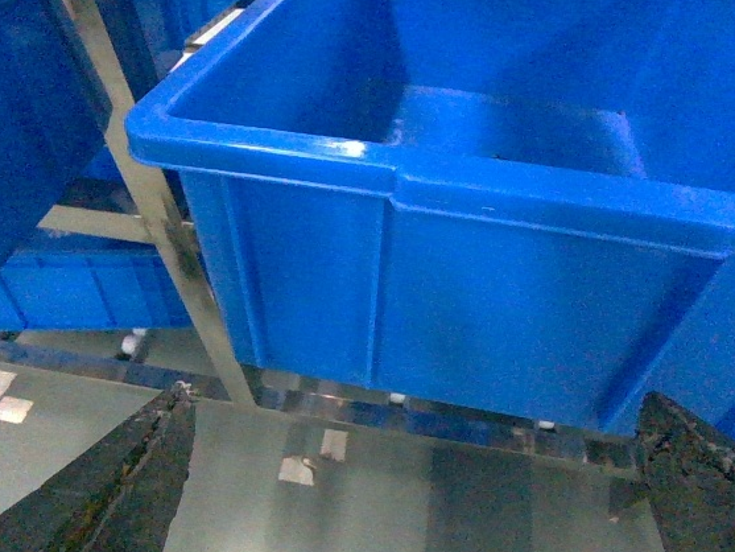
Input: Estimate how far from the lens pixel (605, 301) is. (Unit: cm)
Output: That's 22.8 centimeters.
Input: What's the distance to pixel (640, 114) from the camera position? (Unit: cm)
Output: I'd estimate 58.1 centimeters.
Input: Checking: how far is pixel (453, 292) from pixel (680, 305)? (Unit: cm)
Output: roughly 9.4 centimeters
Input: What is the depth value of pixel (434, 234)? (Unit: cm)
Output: The camera is 22.3 centimeters from pixel (434, 234).
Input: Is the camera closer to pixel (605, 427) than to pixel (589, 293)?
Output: no
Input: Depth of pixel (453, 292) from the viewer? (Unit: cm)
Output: That's 24.4 centimeters.
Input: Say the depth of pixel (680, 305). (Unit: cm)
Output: Maybe 21.8 centimeters.
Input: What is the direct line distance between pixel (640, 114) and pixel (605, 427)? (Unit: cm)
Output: It's about 42.9 centimeters.
